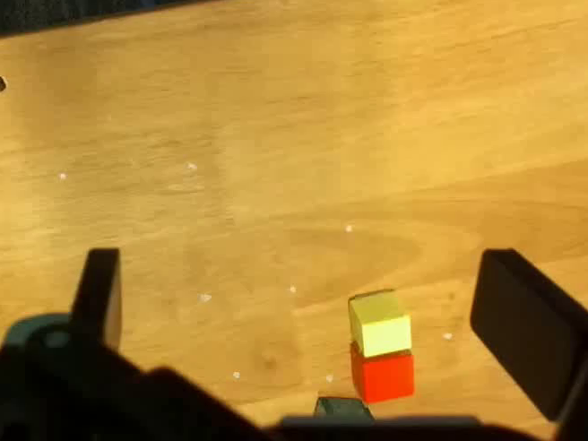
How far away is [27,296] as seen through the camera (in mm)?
430

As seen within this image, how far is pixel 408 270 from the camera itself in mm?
500

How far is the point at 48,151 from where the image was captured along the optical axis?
0.398 metres

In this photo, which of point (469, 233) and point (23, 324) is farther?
point (469, 233)

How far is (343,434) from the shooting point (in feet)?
0.316

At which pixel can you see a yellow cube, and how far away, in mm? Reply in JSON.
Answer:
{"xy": [381, 325], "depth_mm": 485}

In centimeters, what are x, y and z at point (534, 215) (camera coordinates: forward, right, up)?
(50.9, 17.0, 0.3)

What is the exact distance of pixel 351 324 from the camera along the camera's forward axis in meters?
0.508

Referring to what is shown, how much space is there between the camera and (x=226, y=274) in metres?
0.464

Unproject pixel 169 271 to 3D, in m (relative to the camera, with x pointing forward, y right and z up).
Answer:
(0.451, -0.087, -0.035)

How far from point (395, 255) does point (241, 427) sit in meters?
0.415

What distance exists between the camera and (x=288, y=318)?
1.612ft

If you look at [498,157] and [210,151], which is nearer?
[210,151]

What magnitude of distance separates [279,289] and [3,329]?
198 mm

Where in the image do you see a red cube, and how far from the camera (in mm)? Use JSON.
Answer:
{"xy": [383, 378], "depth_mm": 505}

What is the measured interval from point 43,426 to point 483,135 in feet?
1.353

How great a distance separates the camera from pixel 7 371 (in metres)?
0.105

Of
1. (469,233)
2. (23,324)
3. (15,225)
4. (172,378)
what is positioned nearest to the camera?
(172,378)

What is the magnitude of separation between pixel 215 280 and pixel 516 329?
0.329 metres
